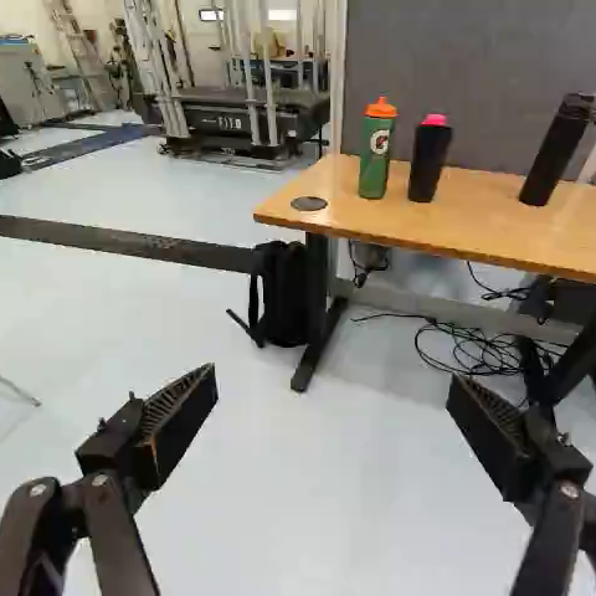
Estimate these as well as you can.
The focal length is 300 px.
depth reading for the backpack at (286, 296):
46.9 inches
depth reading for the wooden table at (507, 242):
24.6 inches
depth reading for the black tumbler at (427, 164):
28.0 inches
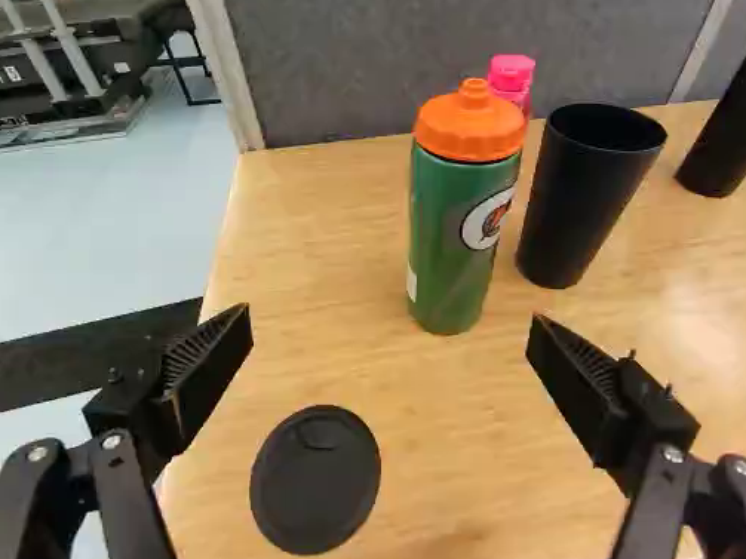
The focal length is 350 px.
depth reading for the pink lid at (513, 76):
15.0 inches
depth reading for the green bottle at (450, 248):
10.1 inches
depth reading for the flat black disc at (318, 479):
9.9 inches
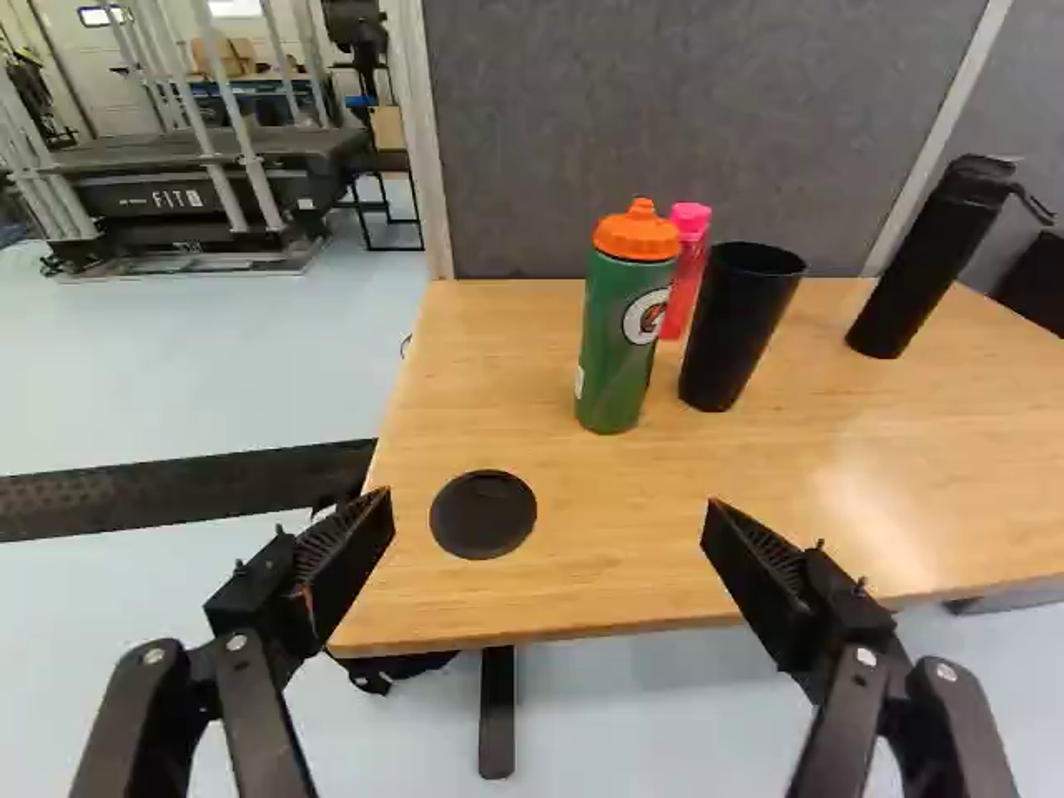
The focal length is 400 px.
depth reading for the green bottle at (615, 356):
14.2 inches
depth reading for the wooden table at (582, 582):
12.0 inches
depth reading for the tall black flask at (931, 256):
18.6 inches
